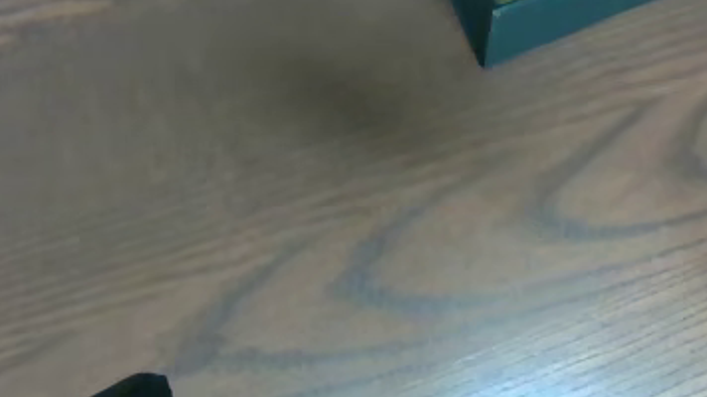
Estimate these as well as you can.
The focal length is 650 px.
the surface at (x=449, y=304) camera distance ... 36.1cm
the surface at (x=684, y=286) distance from lens ... 34.2cm
the surface at (x=199, y=296) distance to camera ... 38.3cm
est. distance the surface at (x=449, y=304) to the surface at (x=453, y=88) ... 12.7cm
